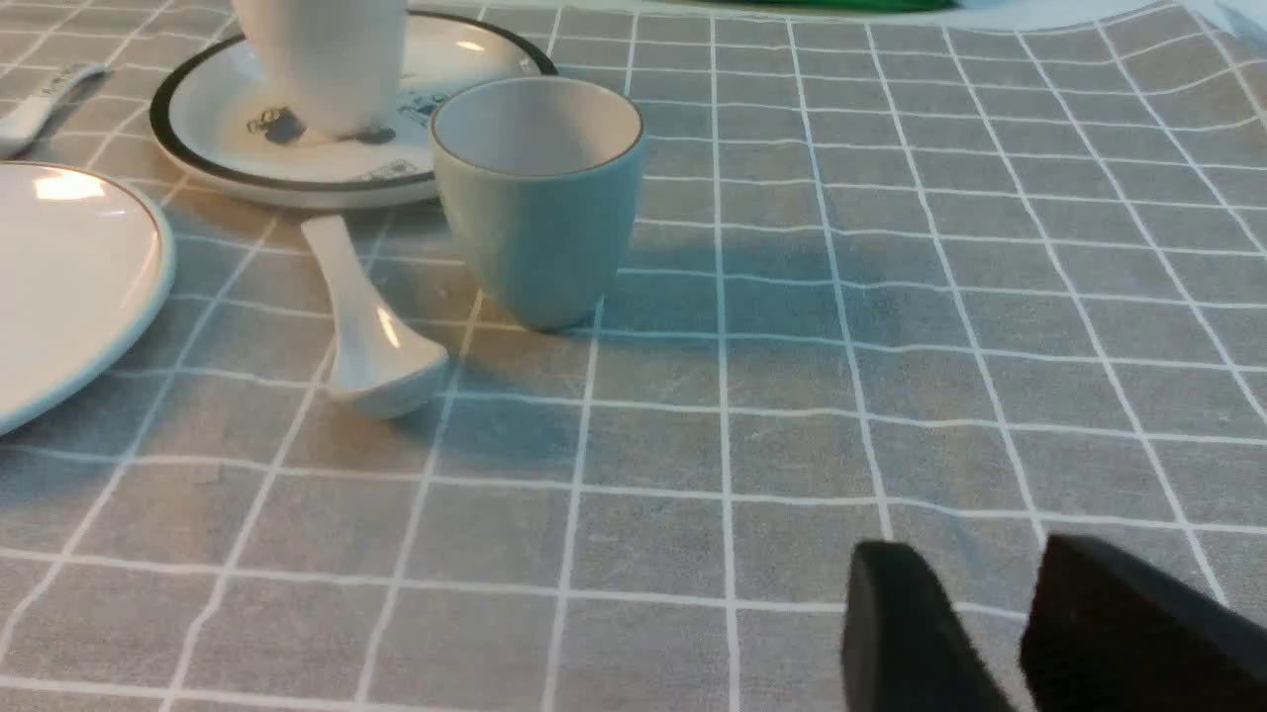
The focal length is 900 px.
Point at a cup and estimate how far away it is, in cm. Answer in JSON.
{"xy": [538, 146], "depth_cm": 34.0}
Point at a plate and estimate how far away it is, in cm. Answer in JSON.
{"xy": [231, 134], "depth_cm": 42.8}
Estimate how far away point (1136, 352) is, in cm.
35.2
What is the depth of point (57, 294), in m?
0.334
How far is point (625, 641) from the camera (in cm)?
25.0
